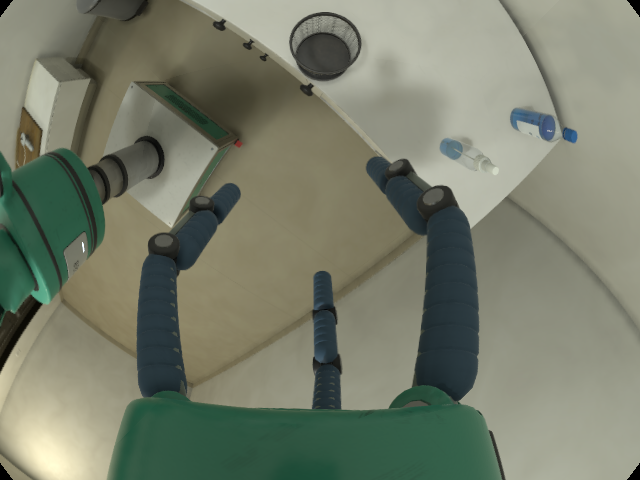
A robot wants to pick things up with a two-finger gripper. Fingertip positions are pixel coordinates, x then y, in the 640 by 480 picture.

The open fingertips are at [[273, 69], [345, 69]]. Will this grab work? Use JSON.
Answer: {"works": false, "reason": "finger_hits_object"}

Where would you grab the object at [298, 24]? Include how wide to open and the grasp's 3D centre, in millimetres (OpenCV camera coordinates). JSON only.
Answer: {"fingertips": [[304, 75], [338, 20]], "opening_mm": 90, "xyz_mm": [2, -239, 222]}

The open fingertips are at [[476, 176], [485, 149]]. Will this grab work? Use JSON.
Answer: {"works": true}

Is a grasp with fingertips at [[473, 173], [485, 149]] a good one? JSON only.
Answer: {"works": true}

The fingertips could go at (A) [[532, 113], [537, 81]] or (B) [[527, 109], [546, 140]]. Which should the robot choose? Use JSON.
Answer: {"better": "B", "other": "finger_hits_object"}

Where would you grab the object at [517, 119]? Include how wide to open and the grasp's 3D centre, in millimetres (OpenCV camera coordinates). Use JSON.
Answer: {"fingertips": [[535, 143], [539, 106]], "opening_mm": 71, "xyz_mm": [394, -208, 256]}

